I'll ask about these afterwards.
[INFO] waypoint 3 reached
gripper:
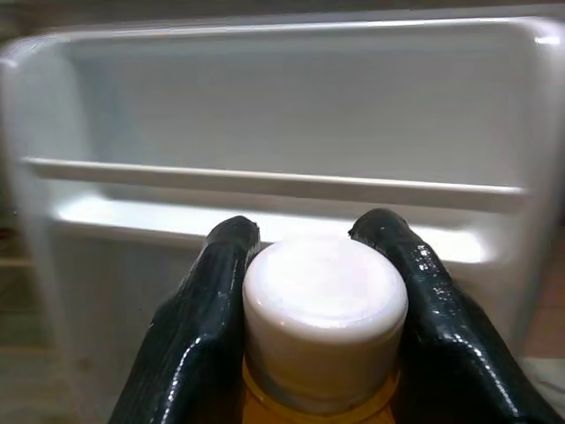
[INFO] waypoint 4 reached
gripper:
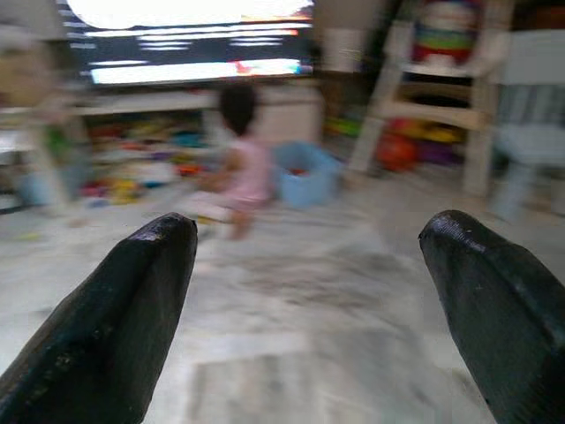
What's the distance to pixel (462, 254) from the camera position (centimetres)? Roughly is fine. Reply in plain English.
In this image, the depth of pixel (462, 254) is roughly 8 cm.
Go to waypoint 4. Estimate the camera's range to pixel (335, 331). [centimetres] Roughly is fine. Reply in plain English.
Seen from the camera, pixel (335, 331) lies at a depth of 101 cm.
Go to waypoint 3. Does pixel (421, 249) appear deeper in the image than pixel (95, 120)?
No
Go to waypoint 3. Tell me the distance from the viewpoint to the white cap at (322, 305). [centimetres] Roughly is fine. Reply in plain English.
The camera sees the white cap at (322, 305) at a depth of 6 cm.
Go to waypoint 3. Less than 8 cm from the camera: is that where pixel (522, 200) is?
No
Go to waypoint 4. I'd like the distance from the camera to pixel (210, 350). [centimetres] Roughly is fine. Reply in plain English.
Pixel (210, 350) is at a depth of 97 cm.
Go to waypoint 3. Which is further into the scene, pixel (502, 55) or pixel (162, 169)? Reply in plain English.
Between pixel (502, 55) and pixel (162, 169), the more distant from the lens is pixel (162, 169).
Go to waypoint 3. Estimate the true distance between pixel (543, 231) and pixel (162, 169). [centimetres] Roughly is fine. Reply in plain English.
Pixel (543, 231) and pixel (162, 169) are 24 cm apart.
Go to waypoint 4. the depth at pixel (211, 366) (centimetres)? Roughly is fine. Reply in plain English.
The distance from the camera to pixel (211, 366) is 94 cm.
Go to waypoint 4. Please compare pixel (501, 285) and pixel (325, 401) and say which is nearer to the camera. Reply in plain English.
Of the two, pixel (501, 285) and pixel (325, 401), the one nearest the camera is pixel (501, 285).
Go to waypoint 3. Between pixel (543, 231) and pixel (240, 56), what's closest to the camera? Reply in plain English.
In the depth comparison of pixel (543, 231) and pixel (240, 56), the closer one is pixel (543, 231).
